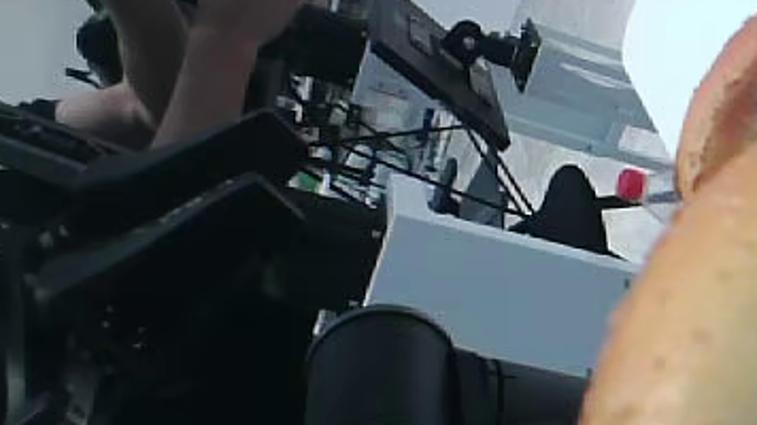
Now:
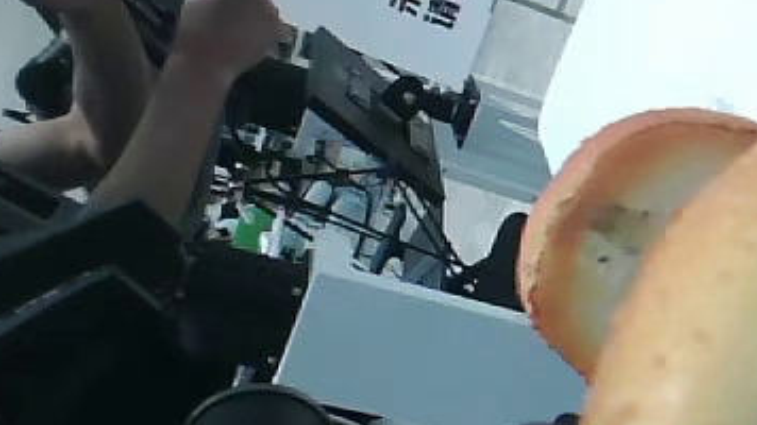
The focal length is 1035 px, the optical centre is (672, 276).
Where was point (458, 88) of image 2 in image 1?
[516, 32]
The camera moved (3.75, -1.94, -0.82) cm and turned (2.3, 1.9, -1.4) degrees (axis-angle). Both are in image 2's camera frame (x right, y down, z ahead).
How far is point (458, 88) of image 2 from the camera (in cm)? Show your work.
Match in image 1: (516, 32)
Lens distortion: small
Corrected for the turn = (516, 32) rotated by (-2.3, -1.9, 1.4) degrees = (488, 70)
Shift in x = 488 − 458 = 30 px
Pixels from centre = 488 − 672 = -184 px
Depth = (focal length × move right − pixels from centre × move ahead) ÷ shift = (1035 × 3.75 − (-184) × (-0.82)) ÷ 30 = (3881.25 − 150.88) ÷ 30 = 3730.37 ÷ 30 = 124.3 cm
